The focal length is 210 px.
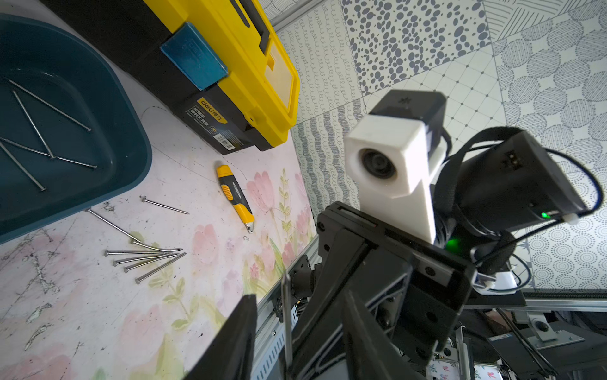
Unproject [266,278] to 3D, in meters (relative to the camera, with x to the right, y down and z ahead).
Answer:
(-0.077, 0.207, 0.508)

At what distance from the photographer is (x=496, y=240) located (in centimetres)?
19.6

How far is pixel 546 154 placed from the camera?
0.14 m

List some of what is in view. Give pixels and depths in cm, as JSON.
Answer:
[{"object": "flowered tabletop", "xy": [98, 312], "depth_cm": 24.4}, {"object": "yellow utility knife", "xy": [235, 194], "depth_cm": 44.2}]

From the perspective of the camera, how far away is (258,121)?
350mm

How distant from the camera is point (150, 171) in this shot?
0.33m

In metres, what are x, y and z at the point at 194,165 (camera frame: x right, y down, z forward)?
(-0.194, -0.034, 0.394)

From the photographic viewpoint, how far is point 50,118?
0.780ft

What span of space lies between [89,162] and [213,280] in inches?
9.64

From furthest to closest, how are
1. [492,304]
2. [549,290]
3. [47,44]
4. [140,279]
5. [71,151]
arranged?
1. [549,290]
2. [492,304]
3. [140,279]
4. [71,151]
5. [47,44]

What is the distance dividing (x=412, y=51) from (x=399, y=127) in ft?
2.32

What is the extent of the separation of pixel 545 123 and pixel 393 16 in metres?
0.48

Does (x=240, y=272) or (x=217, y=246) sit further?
(x=240, y=272)

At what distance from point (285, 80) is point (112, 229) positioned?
33.7cm

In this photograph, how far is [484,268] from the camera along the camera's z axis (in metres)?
0.21

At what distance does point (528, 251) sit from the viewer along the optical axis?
614mm

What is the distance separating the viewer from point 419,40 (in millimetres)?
623

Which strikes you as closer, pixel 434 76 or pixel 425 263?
pixel 425 263
